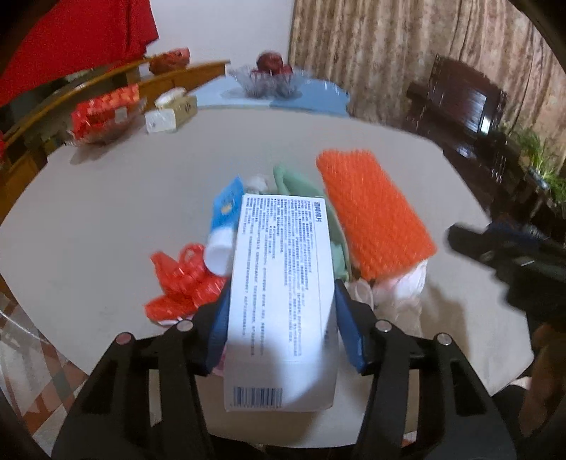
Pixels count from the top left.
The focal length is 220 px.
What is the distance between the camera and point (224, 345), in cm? 9 cm
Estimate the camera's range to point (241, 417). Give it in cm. 11 cm
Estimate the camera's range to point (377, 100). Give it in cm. 176 cm
